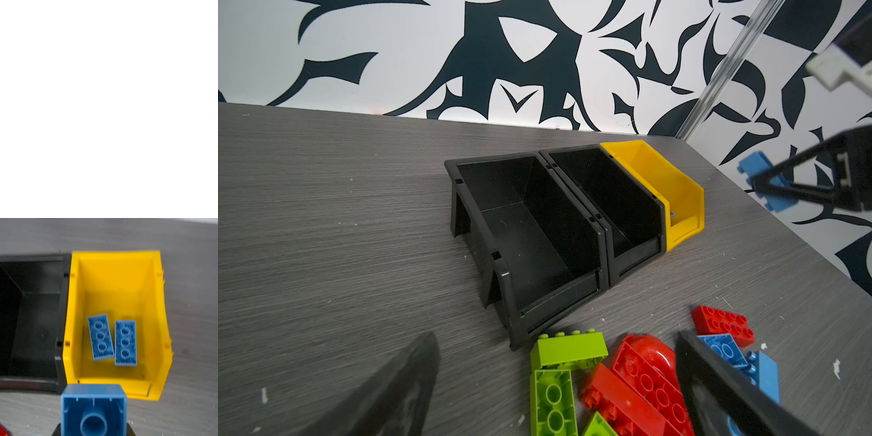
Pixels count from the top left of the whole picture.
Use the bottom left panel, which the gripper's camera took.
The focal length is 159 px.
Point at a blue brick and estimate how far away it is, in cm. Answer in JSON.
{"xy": [92, 410], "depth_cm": 7.8}
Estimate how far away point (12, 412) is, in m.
0.247
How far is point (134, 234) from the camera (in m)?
0.324
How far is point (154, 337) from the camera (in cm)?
20.3
